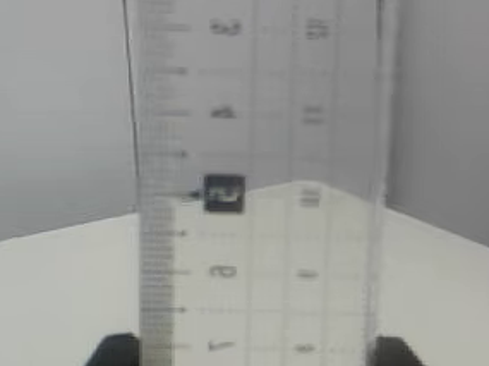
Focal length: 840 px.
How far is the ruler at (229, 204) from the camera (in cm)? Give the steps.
True size: about 3.1 cm
Edge pixels: (139, 204), (380, 204)
Size in the image = 380 - 139 = 241 px
Depth = focal length * true size / size in the image = 840 * 3.1 / 241 = 10.8 cm
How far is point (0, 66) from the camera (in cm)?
93.4
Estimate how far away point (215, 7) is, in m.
0.10
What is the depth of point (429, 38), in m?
1.15
